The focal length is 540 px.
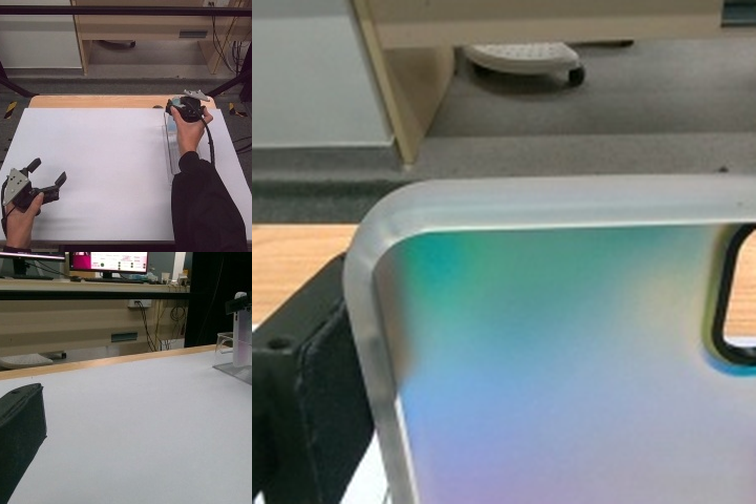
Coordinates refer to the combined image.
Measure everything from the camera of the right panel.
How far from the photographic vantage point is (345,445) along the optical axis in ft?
0.249

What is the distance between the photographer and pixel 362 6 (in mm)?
1225

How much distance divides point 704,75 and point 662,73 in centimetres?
13.9

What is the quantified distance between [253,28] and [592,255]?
1444mm

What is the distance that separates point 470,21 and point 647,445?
4.139 ft

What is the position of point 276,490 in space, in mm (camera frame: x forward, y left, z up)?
(71, 28, -30)

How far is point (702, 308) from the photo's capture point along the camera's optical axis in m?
0.074

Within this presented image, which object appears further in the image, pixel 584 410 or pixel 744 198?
pixel 584 410

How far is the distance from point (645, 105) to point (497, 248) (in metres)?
1.664

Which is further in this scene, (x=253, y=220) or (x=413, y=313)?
(x=253, y=220)

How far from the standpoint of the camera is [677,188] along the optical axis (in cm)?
6.2

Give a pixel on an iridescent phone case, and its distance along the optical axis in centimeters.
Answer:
(572, 398), 8.2 centimeters

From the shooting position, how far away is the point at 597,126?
5.102 feet

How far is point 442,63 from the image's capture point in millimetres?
1753

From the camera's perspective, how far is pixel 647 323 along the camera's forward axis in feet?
0.243

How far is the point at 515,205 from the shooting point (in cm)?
6.1

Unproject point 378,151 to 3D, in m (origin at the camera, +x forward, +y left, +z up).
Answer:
(1.481, 0.332, 0.271)
